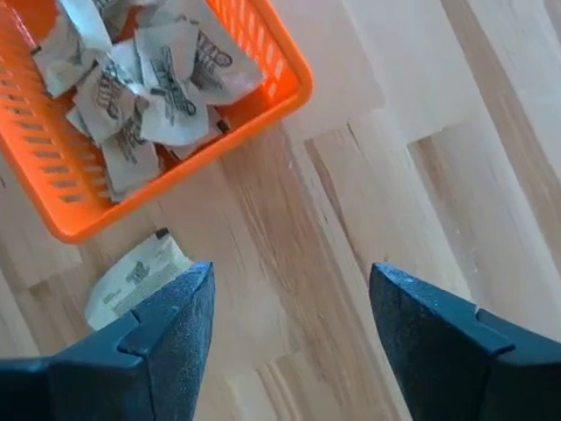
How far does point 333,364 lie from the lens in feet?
0.647

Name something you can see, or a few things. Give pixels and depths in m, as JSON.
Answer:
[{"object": "bin", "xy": [57, 199], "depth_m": 0.143}]

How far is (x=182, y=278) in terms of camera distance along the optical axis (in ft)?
0.305

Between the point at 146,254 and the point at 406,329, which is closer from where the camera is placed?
the point at 406,329

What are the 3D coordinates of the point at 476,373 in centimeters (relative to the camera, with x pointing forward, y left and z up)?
(6.3, -3.2, -2.7)

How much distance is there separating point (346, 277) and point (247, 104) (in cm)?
10.0

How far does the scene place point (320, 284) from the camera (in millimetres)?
196

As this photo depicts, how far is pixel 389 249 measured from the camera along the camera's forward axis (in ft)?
0.640

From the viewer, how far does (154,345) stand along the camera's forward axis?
0.201 ft

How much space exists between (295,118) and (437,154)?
7.4 cm

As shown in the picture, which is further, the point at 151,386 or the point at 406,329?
the point at 406,329

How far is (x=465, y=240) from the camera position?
19.5cm

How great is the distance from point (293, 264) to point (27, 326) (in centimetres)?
14.8

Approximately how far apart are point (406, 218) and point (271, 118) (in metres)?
0.095

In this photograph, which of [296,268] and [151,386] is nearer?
[151,386]

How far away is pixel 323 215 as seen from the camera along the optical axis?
19.5 centimetres

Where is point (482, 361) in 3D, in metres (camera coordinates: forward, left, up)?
(0.062, -0.032, -0.024)

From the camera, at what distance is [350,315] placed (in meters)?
0.196
